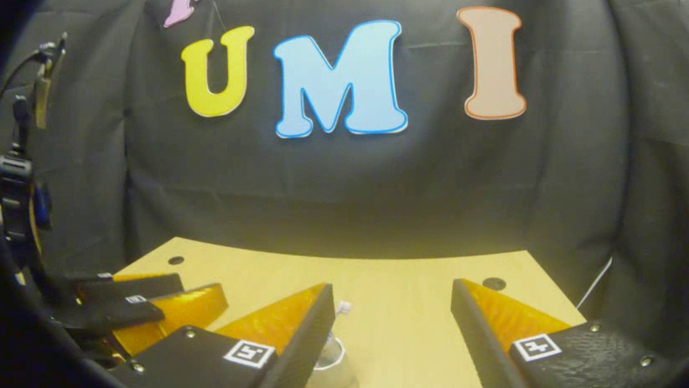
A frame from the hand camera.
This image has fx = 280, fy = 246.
Pixel [540, 243] — depth?
[A] 56 centimetres
[B] 32 centimetres
[C] 10 centimetres
[D] 18 centimetres
[A]

depth of pixel [519, 242] relative to pixel [582, 137], how much more
[A] 72 centimetres
[B] 15 centimetres
[C] 33 centimetres
[D] 7 centimetres
[B]

Give the depth of pixel [565, 312] relative to the camera.
[A] 75 centimetres
[B] 16 centimetres
[C] 163 centimetres
[D] 34 centimetres
[D]

How much farther from the viewer is pixel [201, 52] than pixel [444, 75]?
[A] 19 centimetres
[B] 12 centimetres
[A]

20 centimetres — is pixel [492, 323] closer than that to the camera?
[A] No
[B] Yes
[B]

what is distance between pixel [201, 52] and pixel [540, 243]
[A] 255 centimetres
[B] 123 centimetres
[B]

Can you measure pixel [582, 137] to pixel [492, 323]?
[A] 42 centimetres
[B] 64 centimetres
[B]

